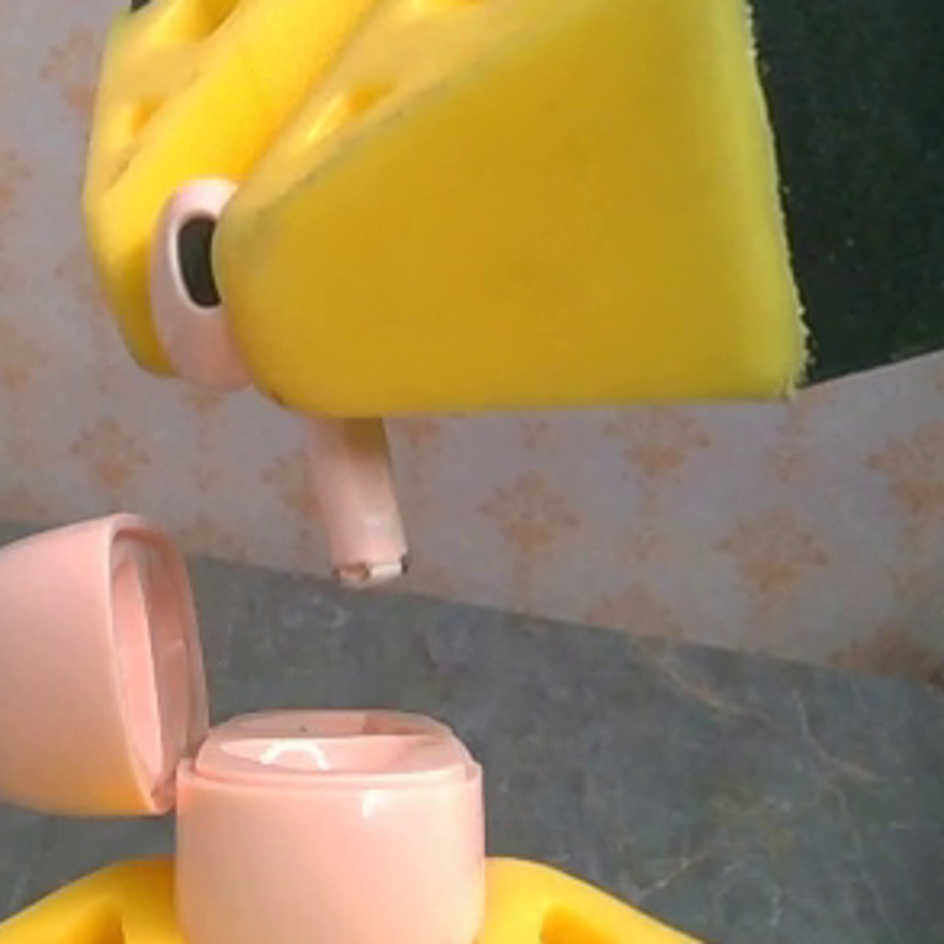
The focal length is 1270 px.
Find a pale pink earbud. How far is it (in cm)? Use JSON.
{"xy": [348, 451], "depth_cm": 9.3}
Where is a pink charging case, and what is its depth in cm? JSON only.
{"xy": [325, 823], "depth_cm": 7.3}
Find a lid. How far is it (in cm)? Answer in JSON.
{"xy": [69, 695], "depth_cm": 7.9}
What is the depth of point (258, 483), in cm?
82.1
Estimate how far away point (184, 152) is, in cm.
9.9
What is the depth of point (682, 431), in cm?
71.1
